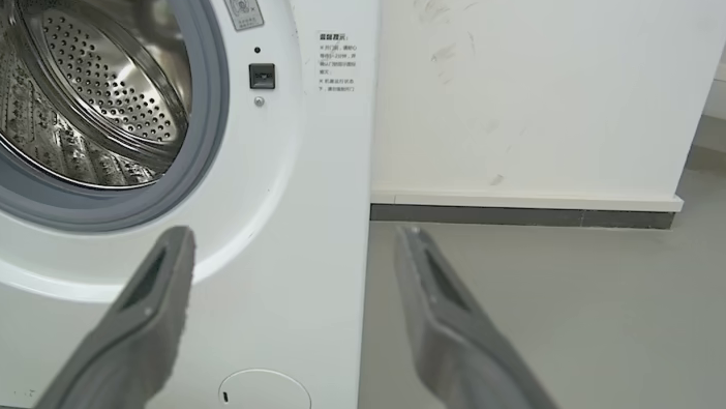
At what distance from the camera does the surface at (556, 187) appear, in inches? Answer in a sentence. Answer: The surface at (556, 187) lies at roughly 44.7 inches from the camera.
Is the surface at (79, 236) more than 40 inches from where the picture was taken? Return a boolean. Answer: False
Between the surface at (664, 325) and the surface at (556, 187), what's the distance, in inches? Answer in a sentence. Answer: The actual distance between the surface at (664, 325) and the surface at (556, 187) is close to 13.1 inches.
what's the gap in depth from the surface at (366, 125) to the surface at (605, 153)
I need it in inches. Answer in a sentence. Answer: How much farther the surface at (605, 153) is than the surface at (366, 125) from the camera: 26.1 inches.
I'm wondering how far the surface at (615, 217) is from the surface at (79, 236). I need it in inches. Answer in a sentence. Answer: The Euclidean distance from the surface at (79, 236) to the surface at (615, 217) measures 41.5 inches.
which of the surface at (615, 217) and the surface at (664, 325) does the camera see from farther away
Answer in a sentence. Answer: In this photo, of the surface at (615, 217) and the surface at (664, 325), the more distant one is the surface at (615, 217).
